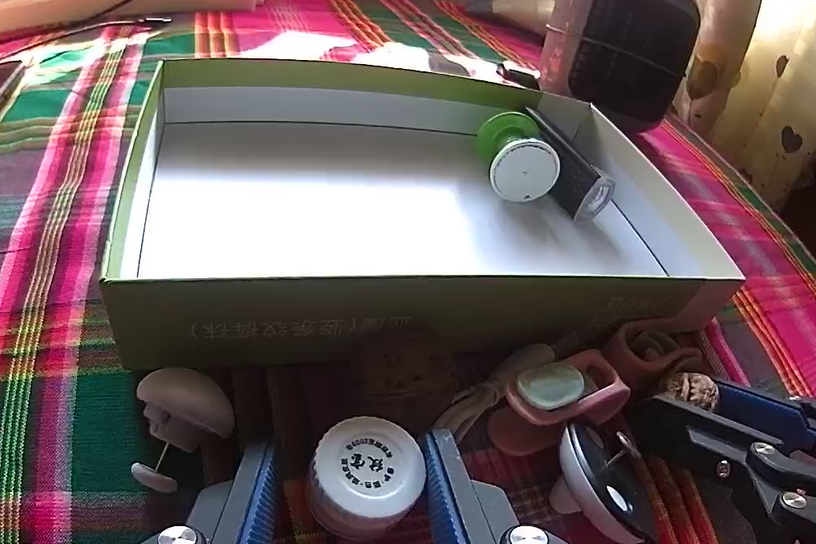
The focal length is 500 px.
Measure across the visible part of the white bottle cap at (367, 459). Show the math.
Actual size ≈ 3.0 cm
Edges: (365, 538), (369, 416)
Size in the image = sqrt((369 - 365)^2 + (538 - 416)^2) = 122 px
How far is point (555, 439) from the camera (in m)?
0.14
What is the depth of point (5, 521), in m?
0.10
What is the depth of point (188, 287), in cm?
11.1
